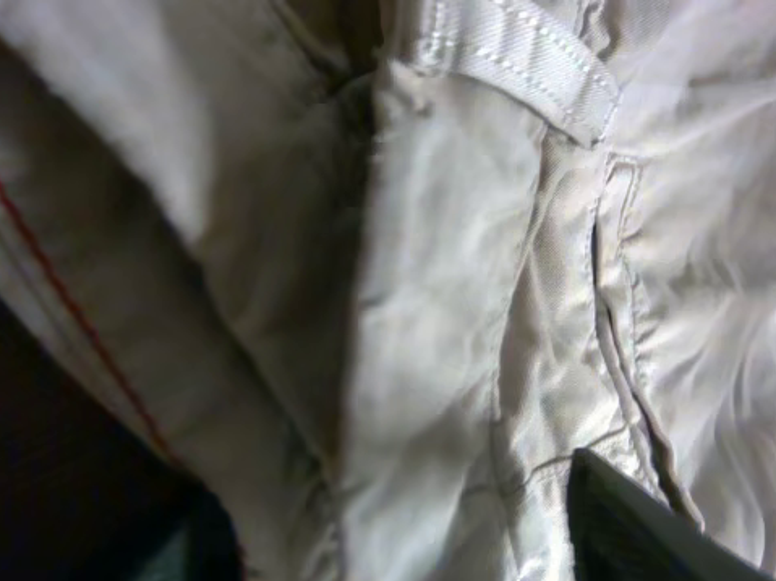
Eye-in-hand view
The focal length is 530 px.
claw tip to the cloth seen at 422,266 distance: 4 cm
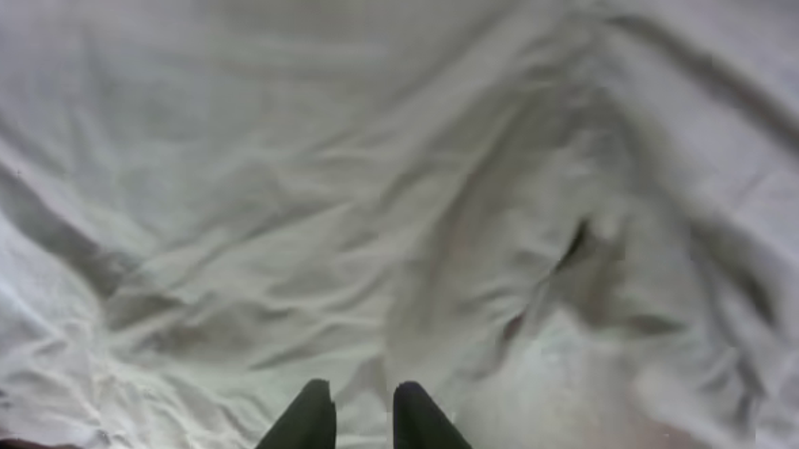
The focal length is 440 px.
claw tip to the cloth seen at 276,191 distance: 10 cm
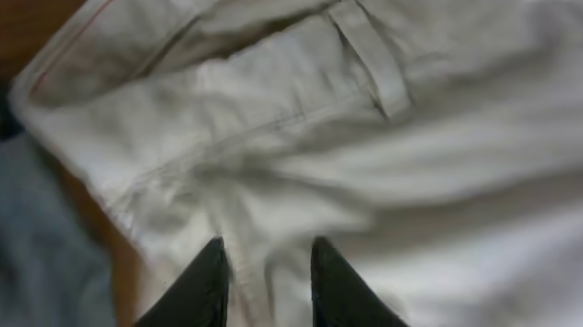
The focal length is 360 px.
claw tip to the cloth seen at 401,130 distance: 10 cm
